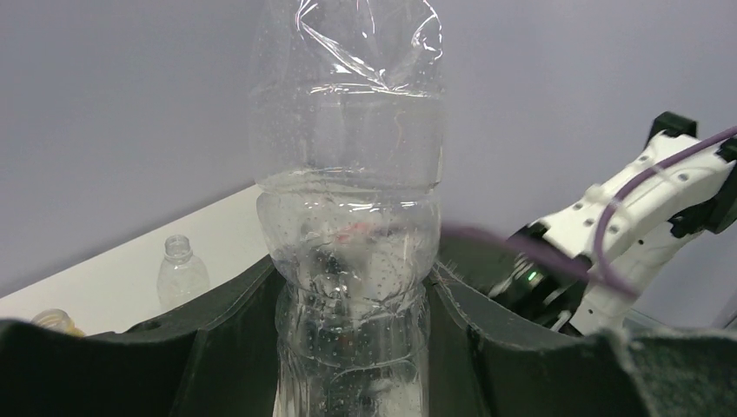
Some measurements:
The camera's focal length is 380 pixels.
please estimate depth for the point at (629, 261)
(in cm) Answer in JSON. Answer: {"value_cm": 43.7}
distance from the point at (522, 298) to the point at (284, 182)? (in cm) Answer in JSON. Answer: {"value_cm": 24.9}
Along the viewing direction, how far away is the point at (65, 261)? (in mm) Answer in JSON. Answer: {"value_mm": 662}
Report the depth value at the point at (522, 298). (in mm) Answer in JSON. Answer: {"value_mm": 290}
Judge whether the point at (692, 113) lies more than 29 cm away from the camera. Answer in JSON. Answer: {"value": true}
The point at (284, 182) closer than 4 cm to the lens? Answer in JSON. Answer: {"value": false}
